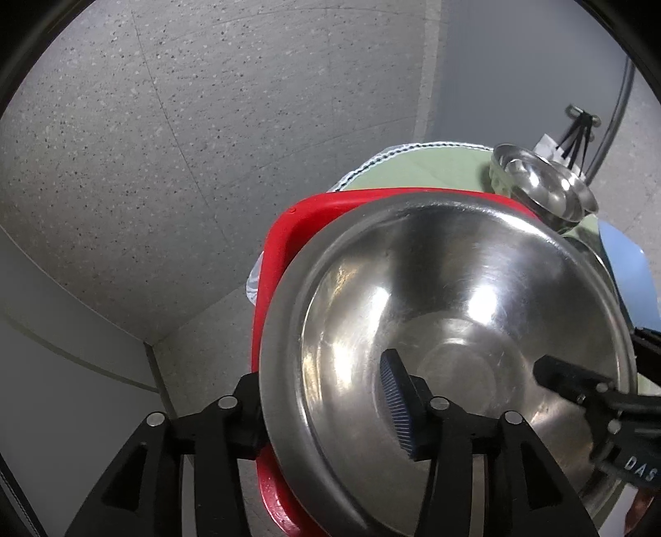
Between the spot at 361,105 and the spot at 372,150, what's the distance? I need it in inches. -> 10.5
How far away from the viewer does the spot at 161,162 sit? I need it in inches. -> 25.8
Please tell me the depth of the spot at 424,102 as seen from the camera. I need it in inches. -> 40.5
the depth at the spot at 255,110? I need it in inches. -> 27.9
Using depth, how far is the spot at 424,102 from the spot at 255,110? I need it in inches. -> 34.3
